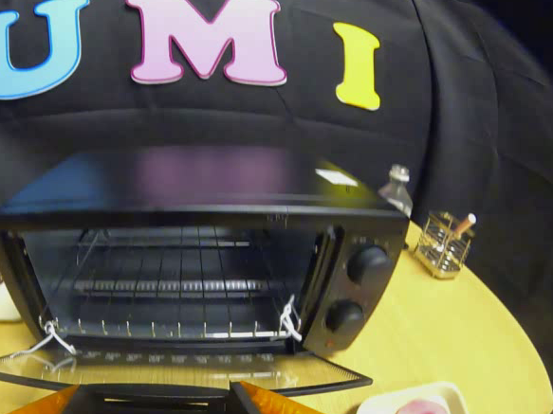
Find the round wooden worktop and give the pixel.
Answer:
[452,337]

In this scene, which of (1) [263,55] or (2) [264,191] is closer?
(2) [264,191]

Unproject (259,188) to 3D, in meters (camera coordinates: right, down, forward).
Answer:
(-0.013, -0.017, 0.241)

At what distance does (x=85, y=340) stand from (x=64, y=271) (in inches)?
3.37

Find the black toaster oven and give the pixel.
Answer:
(197, 270)

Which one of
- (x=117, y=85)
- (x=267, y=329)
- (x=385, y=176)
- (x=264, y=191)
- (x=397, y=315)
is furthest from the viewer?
(x=385, y=176)

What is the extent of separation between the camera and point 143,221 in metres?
0.184

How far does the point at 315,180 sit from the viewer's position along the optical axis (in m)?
0.283

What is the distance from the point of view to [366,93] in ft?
2.706

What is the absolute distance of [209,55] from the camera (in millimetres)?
628

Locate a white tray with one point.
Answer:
(458,404)

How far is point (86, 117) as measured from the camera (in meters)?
0.560

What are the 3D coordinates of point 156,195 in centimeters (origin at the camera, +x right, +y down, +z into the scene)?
(-8.2, -1.1, 20.6)

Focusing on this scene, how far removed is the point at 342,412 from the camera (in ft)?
0.785

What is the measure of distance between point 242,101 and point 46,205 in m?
0.598

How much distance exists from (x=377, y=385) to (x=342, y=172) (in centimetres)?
25.8

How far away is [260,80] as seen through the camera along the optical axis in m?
0.695

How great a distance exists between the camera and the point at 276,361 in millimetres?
291

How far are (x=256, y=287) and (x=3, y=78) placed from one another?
2.345ft

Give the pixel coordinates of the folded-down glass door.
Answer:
(162, 370)

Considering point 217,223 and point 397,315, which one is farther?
point 397,315
